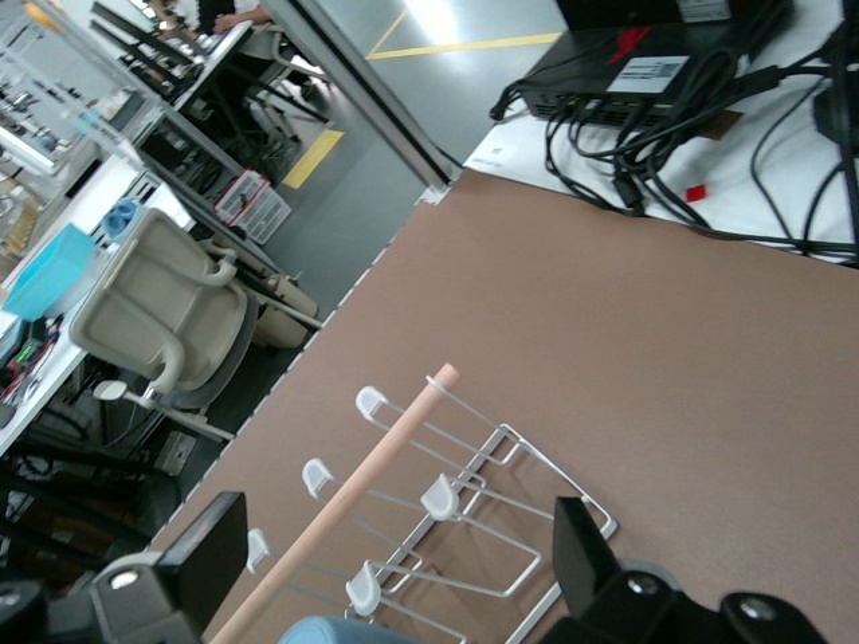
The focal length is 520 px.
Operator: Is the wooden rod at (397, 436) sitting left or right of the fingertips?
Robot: Left.
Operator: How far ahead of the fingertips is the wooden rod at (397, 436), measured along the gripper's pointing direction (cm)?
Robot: 15.5 cm.
